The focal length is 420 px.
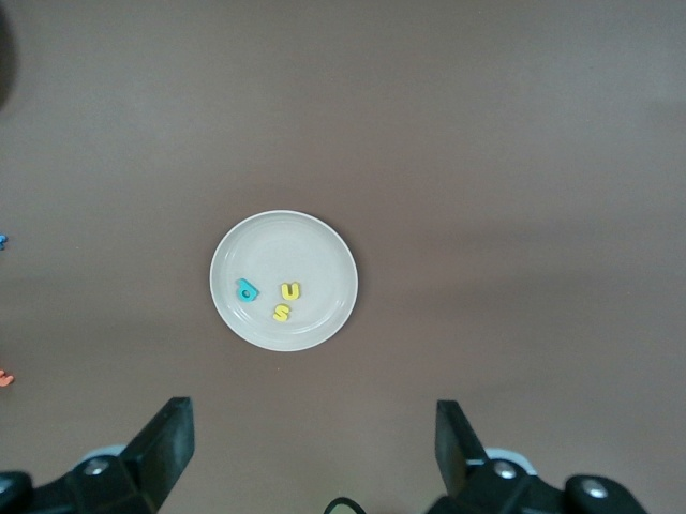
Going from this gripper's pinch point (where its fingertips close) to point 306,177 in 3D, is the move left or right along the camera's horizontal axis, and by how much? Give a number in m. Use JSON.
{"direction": "left", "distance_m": 0.041}

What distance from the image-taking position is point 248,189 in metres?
0.551

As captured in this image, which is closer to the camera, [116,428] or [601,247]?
[601,247]

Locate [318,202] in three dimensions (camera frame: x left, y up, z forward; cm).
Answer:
(3.6, 7.5, 55.7)

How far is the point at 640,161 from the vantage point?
0.548m

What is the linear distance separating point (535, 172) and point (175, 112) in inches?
18.76

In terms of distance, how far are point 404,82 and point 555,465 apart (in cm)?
62.2

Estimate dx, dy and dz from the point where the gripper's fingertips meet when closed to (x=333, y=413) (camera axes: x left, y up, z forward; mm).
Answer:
(7, -178, 471)

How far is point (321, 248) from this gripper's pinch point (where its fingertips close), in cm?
40.9

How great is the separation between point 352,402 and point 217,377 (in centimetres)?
20.6

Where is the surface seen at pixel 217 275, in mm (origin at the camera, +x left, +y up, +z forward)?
(173, -23, 559)

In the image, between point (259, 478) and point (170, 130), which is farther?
point (259, 478)

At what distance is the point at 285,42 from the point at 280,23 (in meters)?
0.023

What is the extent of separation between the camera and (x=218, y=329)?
59.9 centimetres

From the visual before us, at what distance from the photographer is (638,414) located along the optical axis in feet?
2.081

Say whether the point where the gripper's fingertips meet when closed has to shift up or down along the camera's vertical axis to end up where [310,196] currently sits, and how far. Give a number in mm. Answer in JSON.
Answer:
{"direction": "up", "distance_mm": 143}

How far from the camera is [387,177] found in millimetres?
549

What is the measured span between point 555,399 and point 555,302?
15.8 cm

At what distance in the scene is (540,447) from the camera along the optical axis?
2.119 ft

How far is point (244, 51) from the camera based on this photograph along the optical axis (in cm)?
51.0

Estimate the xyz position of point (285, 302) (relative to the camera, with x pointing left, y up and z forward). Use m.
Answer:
(0.084, -0.062, 0.585)

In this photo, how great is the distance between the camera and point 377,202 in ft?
1.829

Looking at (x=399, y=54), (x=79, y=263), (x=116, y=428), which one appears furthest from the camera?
(x=116, y=428)

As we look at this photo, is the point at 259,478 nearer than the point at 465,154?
No

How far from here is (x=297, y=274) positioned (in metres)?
0.575

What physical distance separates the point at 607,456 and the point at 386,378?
1.242 feet

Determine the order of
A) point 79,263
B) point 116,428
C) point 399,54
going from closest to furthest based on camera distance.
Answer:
point 399,54 < point 79,263 < point 116,428
